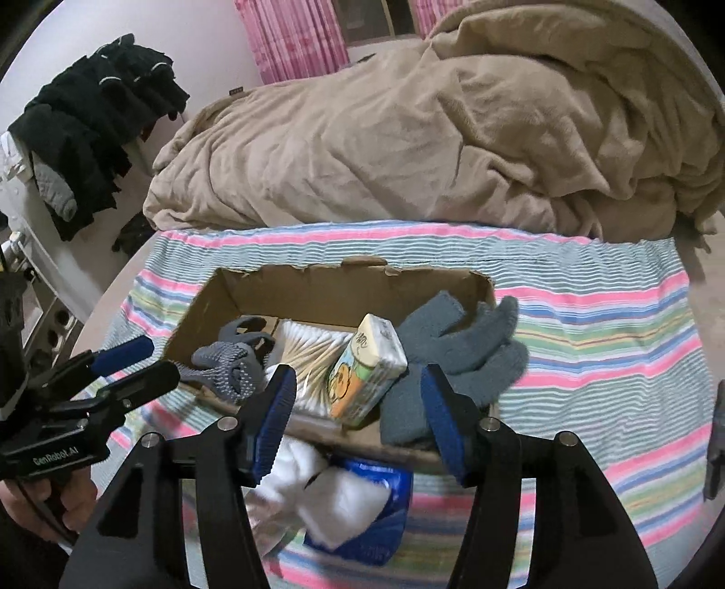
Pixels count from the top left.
Query: I want to know how far point (466, 453) is from the camera. In m, please. Return JSON.
Result: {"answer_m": 0.065}
Query: I want to know how far point (303, 188) is from the camera. In m, please. Return JSON.
Result: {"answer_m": 0.360}
Query: I want to know how far point (227, 391) is from the camera. In m, please. Return JSON.
Result: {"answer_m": 0.175}
